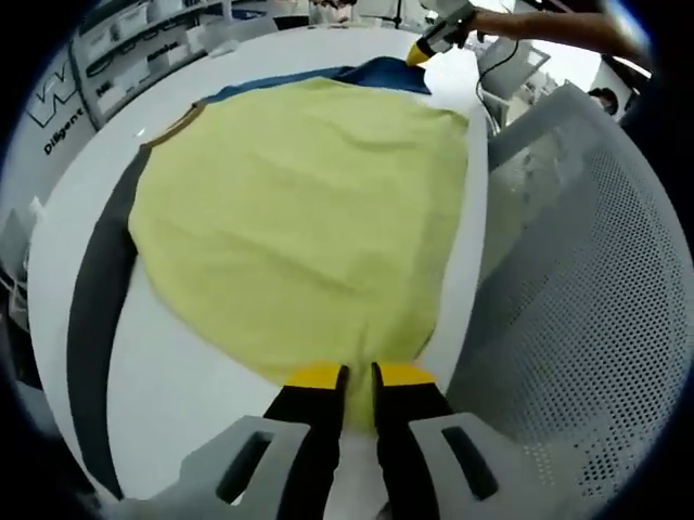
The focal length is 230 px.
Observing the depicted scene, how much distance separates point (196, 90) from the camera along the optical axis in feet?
1.048

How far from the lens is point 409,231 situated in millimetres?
161

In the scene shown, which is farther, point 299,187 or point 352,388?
point 299,187

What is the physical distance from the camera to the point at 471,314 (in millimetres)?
142

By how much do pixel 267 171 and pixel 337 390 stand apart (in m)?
0.182

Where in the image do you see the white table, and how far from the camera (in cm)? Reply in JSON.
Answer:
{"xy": [174, 385], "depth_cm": 10.2}

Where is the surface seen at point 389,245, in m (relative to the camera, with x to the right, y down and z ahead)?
(0.026, -0.010, 0.154)

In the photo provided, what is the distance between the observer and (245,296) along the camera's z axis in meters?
0.136

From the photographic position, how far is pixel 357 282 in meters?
0.143

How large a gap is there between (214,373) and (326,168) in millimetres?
181

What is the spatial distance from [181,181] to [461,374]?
0.295 meters

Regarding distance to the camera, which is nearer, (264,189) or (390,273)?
(390,273)

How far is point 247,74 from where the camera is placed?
33.9 cm

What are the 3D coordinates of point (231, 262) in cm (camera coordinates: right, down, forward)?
(-8.3, 0.2, 14.5)

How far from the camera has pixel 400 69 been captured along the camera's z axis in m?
0.302

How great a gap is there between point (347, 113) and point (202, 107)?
0.241m

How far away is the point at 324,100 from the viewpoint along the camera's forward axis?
0.256m

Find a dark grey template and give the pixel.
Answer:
(92, 314)

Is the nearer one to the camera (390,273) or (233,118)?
(390,273)

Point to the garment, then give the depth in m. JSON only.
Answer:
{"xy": [304, 206], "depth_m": 0.170}
